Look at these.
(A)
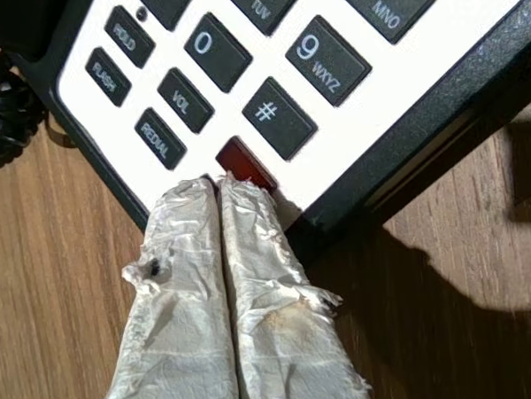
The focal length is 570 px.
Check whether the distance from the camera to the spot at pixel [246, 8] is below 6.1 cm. No.
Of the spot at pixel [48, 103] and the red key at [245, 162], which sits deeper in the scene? The spot at pixel [48, 103].
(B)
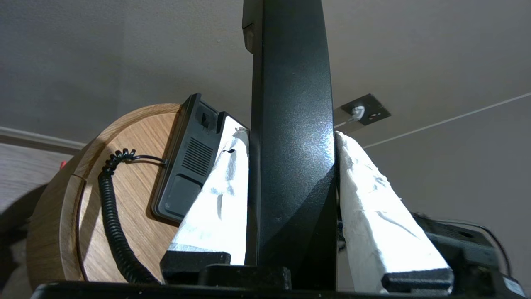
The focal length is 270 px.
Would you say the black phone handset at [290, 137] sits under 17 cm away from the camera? Yes.
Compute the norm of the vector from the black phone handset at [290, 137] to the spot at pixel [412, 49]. 56.4 cm.
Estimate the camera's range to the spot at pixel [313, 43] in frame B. 11.8 cm.
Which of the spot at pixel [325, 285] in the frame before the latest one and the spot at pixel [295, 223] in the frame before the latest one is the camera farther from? The spot at pixel [325, 285] in the frame before the latest one.
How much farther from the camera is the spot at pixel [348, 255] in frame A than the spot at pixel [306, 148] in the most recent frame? 5.7 cm.
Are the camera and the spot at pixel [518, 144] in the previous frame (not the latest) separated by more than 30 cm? No.
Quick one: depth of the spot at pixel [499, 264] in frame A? 14.2 cm.
